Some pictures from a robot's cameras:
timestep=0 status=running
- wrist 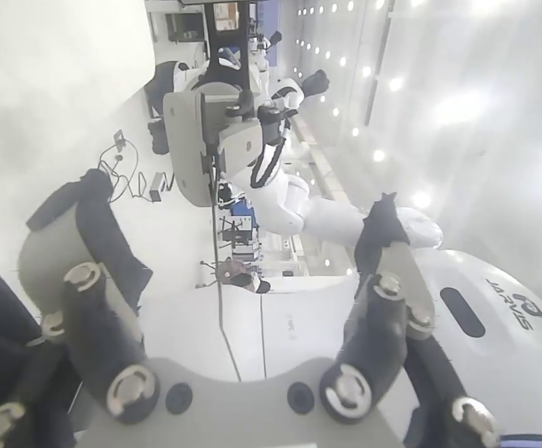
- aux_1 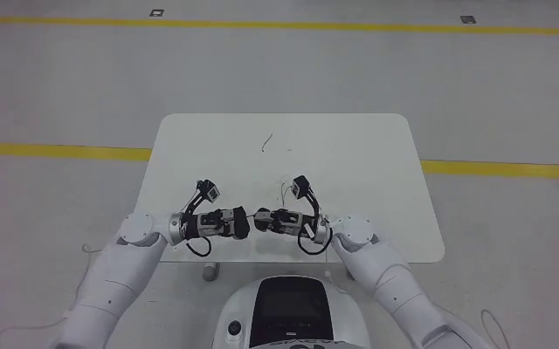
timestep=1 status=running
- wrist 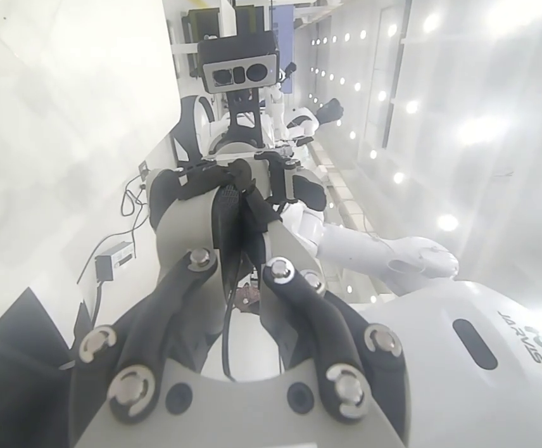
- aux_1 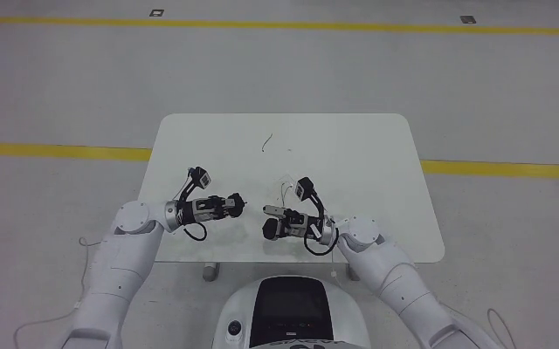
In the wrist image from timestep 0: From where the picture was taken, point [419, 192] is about 206 inches away.
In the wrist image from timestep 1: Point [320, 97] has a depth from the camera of 243 inches.
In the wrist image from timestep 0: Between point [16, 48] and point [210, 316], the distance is 15 inches.
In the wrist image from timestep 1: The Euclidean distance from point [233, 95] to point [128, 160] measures 9 inches.
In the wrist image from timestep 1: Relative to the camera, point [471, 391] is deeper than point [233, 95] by 5 inches.
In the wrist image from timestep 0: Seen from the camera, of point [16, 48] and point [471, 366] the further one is point [471, 366].
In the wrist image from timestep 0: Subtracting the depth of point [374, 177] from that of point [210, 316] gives -219 inches.
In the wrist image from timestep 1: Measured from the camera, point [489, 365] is 15 inches away.
